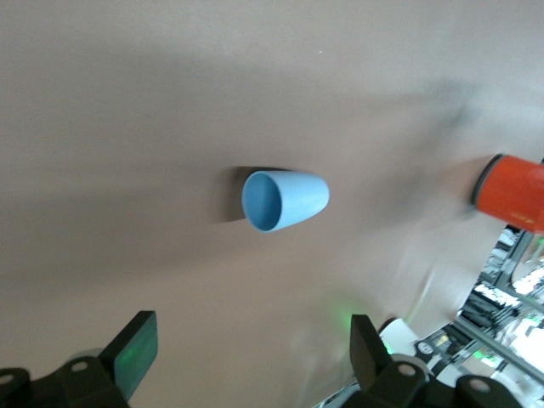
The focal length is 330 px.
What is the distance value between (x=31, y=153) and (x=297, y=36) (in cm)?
30.4

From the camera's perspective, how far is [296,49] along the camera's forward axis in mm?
396

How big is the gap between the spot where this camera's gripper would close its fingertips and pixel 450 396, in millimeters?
91

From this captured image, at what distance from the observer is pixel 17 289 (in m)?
0.32

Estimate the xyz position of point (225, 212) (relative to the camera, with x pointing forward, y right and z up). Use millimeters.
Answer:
(437, -65, -6)

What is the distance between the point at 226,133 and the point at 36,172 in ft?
0.63

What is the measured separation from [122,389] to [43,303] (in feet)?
0.95

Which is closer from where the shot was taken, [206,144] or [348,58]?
[206,144]

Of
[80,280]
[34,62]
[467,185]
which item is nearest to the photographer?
[34,62]

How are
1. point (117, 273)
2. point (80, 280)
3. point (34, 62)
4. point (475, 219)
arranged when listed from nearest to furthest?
point (34, 62) < point (80, 280) < point (117, 273) < point (475, 219)

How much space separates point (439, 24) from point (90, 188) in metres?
0.58

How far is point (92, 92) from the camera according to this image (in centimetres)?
28.9

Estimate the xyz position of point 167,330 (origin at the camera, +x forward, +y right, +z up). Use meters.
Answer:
(0.460, -0.151, -0.172)

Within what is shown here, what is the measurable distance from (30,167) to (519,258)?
7.229ft

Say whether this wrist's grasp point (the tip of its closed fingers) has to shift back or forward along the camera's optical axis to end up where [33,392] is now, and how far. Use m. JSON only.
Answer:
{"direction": "back", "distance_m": 0.062}

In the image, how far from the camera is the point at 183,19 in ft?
1.01

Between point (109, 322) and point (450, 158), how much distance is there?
76.4 cm

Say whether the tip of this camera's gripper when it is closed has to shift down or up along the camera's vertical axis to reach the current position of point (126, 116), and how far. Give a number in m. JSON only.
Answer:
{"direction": "up", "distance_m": 0.149}

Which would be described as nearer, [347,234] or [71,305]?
[71,305]

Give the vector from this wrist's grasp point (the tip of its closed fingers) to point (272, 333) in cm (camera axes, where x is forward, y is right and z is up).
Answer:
(46.1, 0.6, -17.7)

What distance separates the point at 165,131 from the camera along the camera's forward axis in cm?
34.4

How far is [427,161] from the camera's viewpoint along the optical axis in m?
0.71

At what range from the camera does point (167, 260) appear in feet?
1.35

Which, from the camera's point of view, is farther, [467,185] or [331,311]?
[467,185]

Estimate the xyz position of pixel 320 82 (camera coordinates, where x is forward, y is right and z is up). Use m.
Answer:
(0.442, 0.061, 0.168)

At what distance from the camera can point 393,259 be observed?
0.82m

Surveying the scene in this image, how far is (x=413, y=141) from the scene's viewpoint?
0.64 meters
